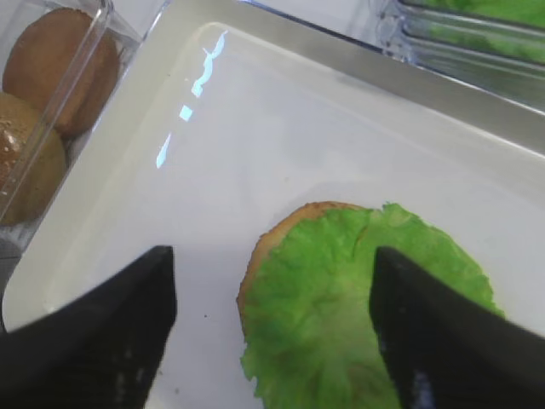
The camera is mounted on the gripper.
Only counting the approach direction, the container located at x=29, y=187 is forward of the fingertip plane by 15 cm.
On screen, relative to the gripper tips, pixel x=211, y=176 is higher.
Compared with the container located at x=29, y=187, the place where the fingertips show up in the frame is lower.
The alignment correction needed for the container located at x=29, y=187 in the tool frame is 16 cm left and 3 cm down.
